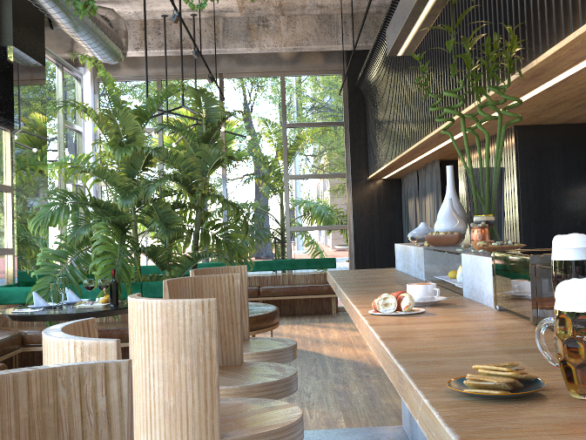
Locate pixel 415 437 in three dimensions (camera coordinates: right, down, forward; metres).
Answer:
(0.64, 1.12, 4.00)

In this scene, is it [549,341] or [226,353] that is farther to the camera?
[226,353]

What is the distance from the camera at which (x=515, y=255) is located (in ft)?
6.53

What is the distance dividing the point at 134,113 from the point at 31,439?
310 inches

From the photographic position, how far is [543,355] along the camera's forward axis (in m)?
1.17

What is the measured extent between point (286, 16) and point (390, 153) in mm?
3234

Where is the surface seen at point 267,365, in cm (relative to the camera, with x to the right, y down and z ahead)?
(-11, 64, 343)

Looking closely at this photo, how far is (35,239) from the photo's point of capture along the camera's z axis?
8433 mm

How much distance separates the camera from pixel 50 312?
5.99 metres

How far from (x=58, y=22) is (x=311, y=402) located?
15.4 ft

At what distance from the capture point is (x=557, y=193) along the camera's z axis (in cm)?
577

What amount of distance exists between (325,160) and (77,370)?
36.2 ft

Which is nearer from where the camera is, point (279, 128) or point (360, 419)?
point (360, 419)

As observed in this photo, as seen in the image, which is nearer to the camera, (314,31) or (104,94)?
(314,31)

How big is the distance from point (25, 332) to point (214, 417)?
5.51 metres

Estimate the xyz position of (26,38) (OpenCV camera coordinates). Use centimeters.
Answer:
(-284, -193, 831)

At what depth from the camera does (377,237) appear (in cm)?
1189

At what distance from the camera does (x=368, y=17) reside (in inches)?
444

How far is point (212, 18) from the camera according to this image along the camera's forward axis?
37.0 ft

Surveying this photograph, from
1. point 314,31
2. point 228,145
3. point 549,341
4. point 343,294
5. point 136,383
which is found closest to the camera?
point 549,341

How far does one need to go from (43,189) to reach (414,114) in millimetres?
4240

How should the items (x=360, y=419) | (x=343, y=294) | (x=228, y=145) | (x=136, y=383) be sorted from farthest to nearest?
(x=228, y=145) → (x=360, y=419) → (x=343, y=294) → (x=136, y=383)

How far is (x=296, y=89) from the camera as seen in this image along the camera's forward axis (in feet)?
39.9
